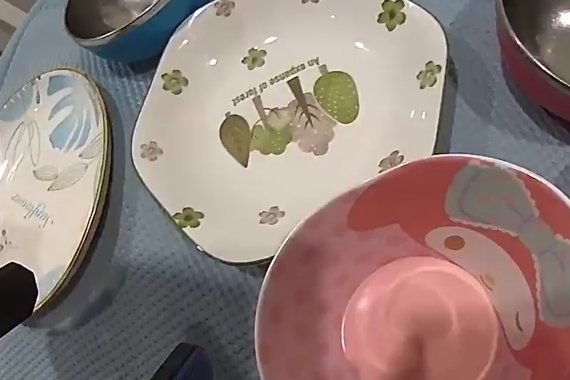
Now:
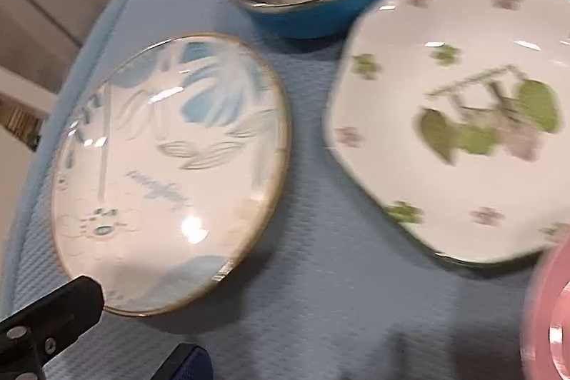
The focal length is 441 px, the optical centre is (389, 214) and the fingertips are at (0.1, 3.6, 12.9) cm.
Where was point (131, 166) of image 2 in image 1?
[15, 190]
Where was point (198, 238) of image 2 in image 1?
[55, 252]
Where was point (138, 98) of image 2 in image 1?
[20, 129]
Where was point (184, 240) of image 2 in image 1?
[47, 254]
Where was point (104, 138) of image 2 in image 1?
out of view
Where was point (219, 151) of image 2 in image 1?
[72, 172]
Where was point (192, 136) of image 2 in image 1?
[55, 161]
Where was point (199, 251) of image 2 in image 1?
[56, 262]
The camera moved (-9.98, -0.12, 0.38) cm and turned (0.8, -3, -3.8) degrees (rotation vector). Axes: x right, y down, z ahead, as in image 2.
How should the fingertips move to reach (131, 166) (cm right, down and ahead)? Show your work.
In image 1: (15, 190)
Lens distortion: too large to triangulate
Depth ≈ 25.7 cm
Right of the camera ≈ -17.2 cm
Down from the camera ≈ -3.3 cm
From the fingertips = (right, down, depth) - fingertips = (-17.2, -3.3, 25.7) - (0.1, 3.6, 12.9) = (-17.3, -6.9, 12.8) cm
Is that point where the fingertips would close? no
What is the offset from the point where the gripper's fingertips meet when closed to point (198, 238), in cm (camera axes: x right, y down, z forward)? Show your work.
In image 1: (55, 252)
Lens distortion: too large to triangulate
Depth ≈ 23.8 cm
Right of the camera ≈ -11.0 cm
Down from the camera ≈ 1.4 cm
From the fingertips = (right, down, depth) - fingertips = (-11.0, 1.4, 23.8) - (0.1, 3.6, 12.9) = (-11.1, -2.2, 10.9) cm
Is that point where the fingertips would close? no
